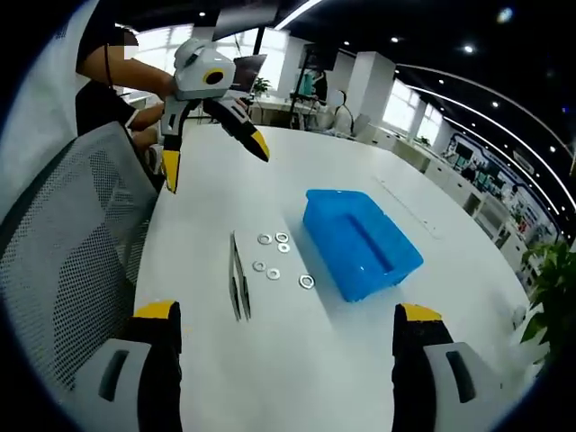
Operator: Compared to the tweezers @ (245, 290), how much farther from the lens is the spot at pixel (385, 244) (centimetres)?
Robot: About 8.2 cm
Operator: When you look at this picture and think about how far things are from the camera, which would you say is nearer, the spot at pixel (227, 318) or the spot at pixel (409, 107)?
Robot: The spot at pixel (227, 318)
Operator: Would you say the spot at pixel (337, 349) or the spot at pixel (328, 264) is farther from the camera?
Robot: The spot at pixel (328, 264)
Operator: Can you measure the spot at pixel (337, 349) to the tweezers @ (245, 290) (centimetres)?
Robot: About 11.7 cm
